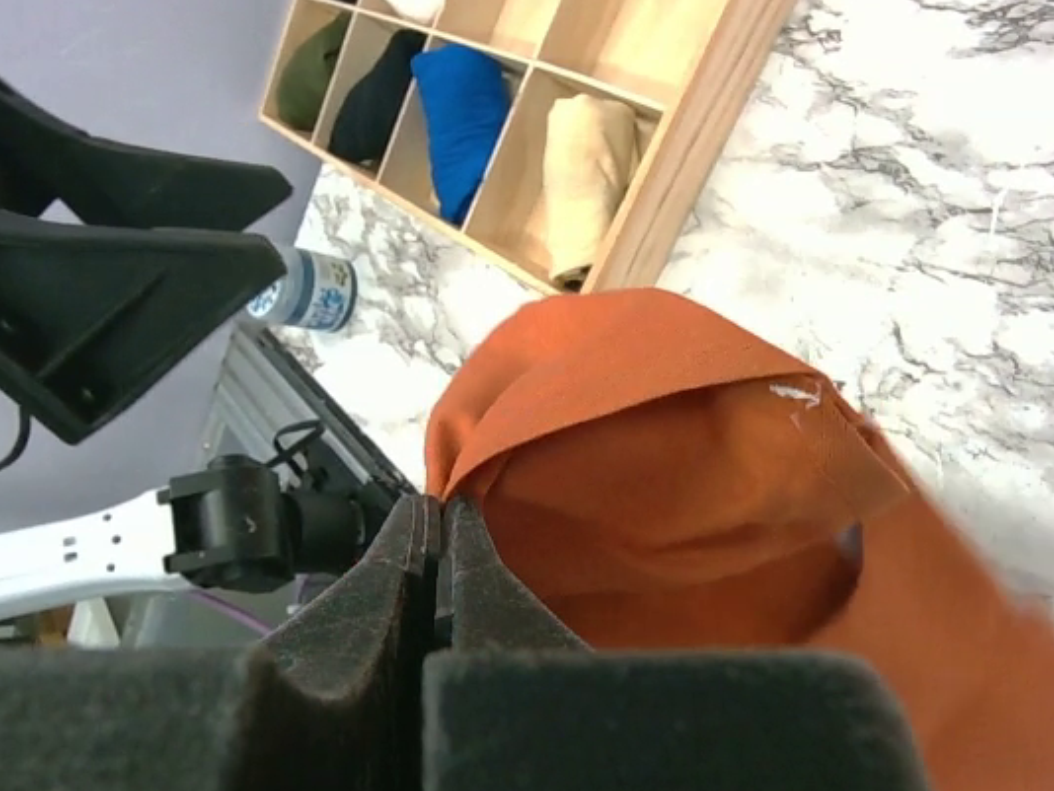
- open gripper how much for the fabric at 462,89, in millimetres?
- 51 mm
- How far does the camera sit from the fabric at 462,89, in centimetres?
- 49.5 cm
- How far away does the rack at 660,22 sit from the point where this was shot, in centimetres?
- 44.3 cm
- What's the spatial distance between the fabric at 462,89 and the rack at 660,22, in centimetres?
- 12.7 cm
